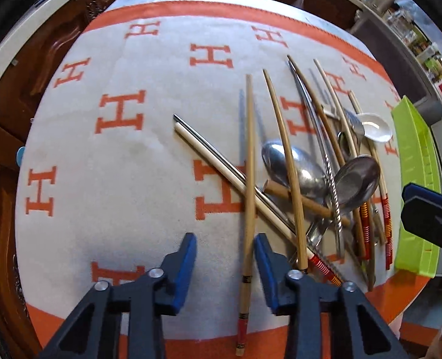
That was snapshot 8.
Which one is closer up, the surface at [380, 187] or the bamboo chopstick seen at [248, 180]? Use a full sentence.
Looking at the surface at [380, 187] and the bamboo chopstick seen at [248, 180], what sits nearer the lens is the bamboo chopstick seen at [248, 180].
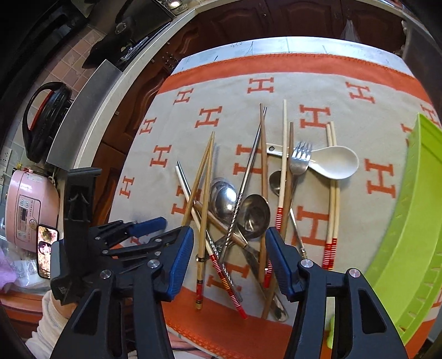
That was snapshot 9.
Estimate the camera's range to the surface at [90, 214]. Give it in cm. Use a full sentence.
Along the camera's viewing axis, the surface at [90, 214] is 10.0 centimetres out.
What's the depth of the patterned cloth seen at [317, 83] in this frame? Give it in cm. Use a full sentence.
The camera depth at the patterned cloth seen at [317, 83] is 21.4 centimetres.
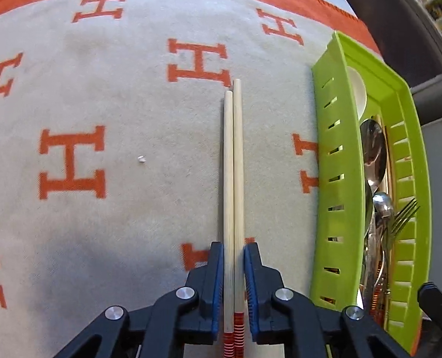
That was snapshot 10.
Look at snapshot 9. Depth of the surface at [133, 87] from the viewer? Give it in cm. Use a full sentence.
As far as I can tell, the surface at [133, 87] is 41.1 centimetres from the camera.
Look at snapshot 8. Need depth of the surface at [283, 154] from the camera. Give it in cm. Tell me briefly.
The depth of the surface at [283, 154] is 12.9 centimetres.
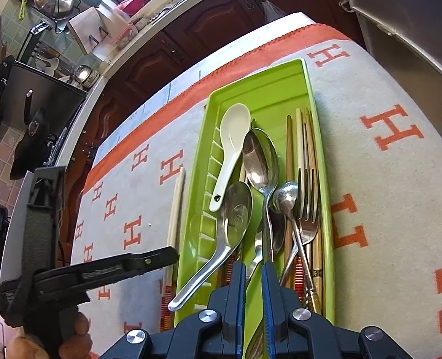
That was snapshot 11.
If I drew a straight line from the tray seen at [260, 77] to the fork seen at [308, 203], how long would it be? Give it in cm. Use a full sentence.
A straight line from the tray seen at [260, 77] to the fork seen at [308, 203] would be 15.3 centimetres long.
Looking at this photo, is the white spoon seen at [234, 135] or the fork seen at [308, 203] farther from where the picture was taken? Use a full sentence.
Between the fork seen at [308, 203] and the white spoon seen at [234, 135], the one that lies farther from the camera is the white spoon.
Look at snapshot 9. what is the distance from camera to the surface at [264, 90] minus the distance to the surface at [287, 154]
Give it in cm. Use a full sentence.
Depth-wise, the surface at [264, 90] exceeds the surface at [287, 154] by 5.1 centimetres.
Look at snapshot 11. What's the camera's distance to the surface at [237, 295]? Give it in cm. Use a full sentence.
Relative to the camera, the surface at [237, 295] sits at a depth of 8.9 centimetres.
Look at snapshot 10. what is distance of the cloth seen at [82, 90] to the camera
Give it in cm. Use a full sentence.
Relative to the camera, the cloth seen at [82, 90] sits at a depth of 12.7 centimetres.
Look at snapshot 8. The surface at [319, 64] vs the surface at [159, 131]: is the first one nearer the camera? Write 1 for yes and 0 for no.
0
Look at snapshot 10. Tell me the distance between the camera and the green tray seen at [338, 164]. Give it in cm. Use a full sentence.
The green tray seen at [338, 164] is at a depth of 14.2 centimetres.
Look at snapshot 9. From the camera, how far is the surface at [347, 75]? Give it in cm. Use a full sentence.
The photo places the surface at [347, 75] at a depth of 19.5 centimetres.
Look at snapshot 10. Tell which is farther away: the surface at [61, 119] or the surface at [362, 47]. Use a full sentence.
Measured from the camera, the farther of the surface at [61, 119] and the surface at [362, 47] is the surface at [362, 47].
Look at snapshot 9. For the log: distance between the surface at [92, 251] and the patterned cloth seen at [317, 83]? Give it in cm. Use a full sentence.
Measured in 3D, the distance from the surface at [92, 251] to the patterned cloth seen at [317, 83] is 37.0 centimetres.
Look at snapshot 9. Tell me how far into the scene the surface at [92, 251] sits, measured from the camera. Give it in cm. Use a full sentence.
The z-distance from the camera to the surface at [92, 251] is 10.8 centimetres.
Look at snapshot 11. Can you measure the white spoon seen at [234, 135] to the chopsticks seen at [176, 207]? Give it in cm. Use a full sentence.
The vector from the white spoon seen at [234, 135] to the chopsticks seen at [176, 207] has a length of 10.8 centimetres.
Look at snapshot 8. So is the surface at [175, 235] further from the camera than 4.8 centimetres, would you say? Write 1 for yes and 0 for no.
1
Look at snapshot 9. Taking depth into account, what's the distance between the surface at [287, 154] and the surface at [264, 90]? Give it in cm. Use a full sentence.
The actual distance between the surface at [287, 154] and the surface at [264, 90] is close to 13.7 centimetres.
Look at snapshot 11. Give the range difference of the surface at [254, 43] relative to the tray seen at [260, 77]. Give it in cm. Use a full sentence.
The range offset of the surface at [254, 43] beyond the tray seen at [260, 77] is 15.1 centimetres.
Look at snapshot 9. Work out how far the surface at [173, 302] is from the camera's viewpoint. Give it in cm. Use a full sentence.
Seen from the camera, the surface at [173, 302] lies at a depth of 20.9 centimetres.
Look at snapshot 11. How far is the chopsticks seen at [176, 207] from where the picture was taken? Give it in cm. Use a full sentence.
Relative to the camera, the chopsticks seen at [176, 207] sit at a depth of 27.9 centimetres.
